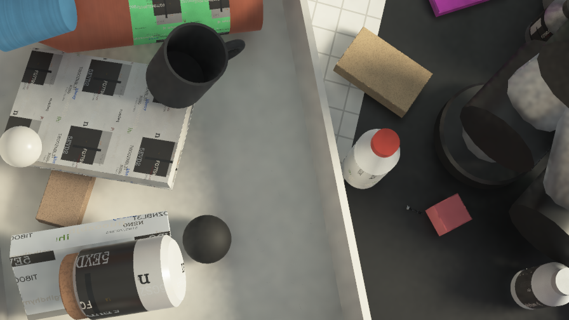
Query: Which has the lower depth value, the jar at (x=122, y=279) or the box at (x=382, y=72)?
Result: The jar.
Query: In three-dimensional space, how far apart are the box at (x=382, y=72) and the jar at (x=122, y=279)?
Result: 42.5 cm.
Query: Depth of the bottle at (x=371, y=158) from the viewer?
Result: 95.6 cm.
